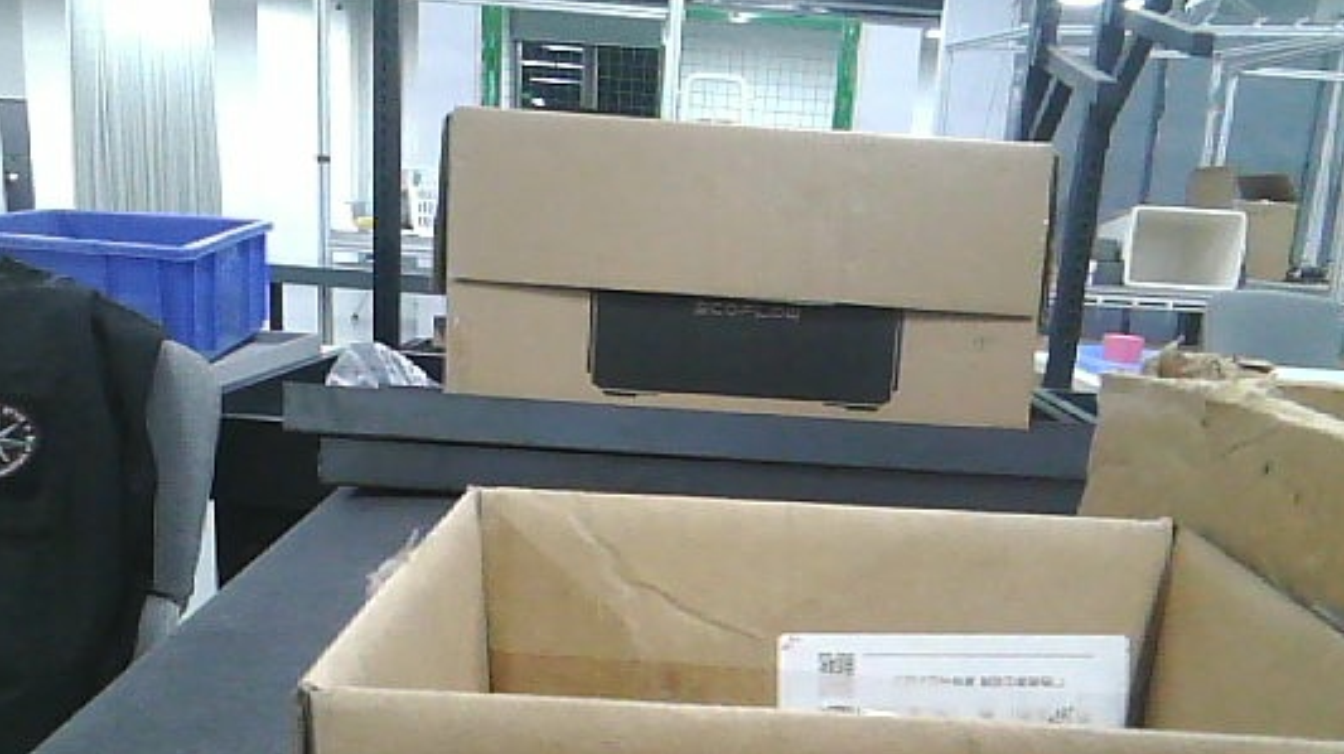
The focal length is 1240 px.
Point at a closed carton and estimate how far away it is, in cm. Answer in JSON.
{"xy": [752, 203], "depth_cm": 95.1}
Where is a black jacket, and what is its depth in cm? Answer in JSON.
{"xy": [8, 495], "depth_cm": 110.9}
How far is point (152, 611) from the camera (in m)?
1.19
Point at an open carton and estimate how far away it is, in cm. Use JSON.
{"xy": [654, 750], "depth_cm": 22.8}
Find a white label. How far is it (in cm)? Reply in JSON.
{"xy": [954, 679], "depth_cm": 35.2}
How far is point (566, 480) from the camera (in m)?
0.96
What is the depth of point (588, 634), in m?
0.38
